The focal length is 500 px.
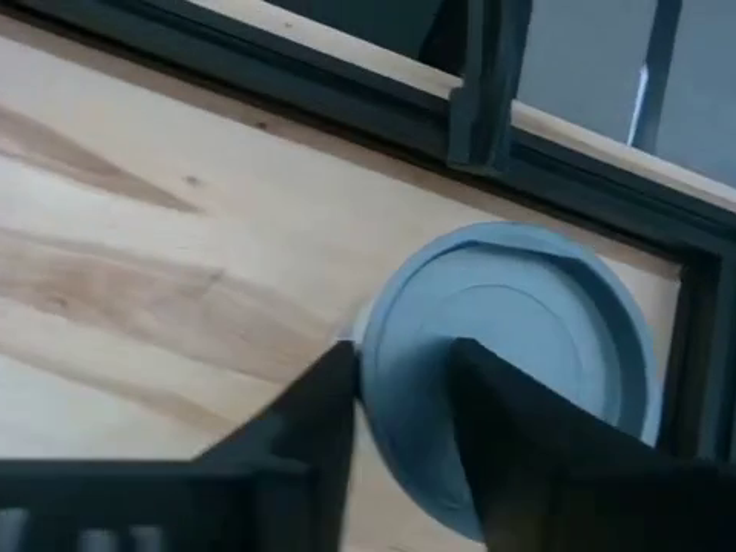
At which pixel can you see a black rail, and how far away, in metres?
(331, 111), 0.174 metres

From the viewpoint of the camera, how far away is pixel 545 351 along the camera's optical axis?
0.352ft

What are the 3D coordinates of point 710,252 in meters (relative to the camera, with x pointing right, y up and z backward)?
(0.127, 0.009, -0.186)

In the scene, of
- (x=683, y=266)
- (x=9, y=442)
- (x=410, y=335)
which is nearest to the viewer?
(x=410, y=335)

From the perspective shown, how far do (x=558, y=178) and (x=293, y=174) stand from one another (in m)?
0.094

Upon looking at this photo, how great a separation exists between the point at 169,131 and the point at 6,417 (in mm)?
106

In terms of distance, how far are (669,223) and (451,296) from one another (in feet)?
0.409

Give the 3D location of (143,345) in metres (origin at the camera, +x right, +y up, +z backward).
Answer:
(-0.073, -0.023, -0.159)

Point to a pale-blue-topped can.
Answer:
(534, 361)

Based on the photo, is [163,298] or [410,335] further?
[163,298]

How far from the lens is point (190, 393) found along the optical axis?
0.159m

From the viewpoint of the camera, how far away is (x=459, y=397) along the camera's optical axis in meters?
0.094

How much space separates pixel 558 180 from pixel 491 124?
3.4 cm

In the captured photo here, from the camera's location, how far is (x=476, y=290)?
0.106 meters

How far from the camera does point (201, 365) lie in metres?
0.161

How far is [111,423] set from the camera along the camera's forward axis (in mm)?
153

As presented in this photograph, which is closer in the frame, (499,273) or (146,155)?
(499,273)

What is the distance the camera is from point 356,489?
162 millimetres

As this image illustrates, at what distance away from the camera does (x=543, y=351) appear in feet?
0.352
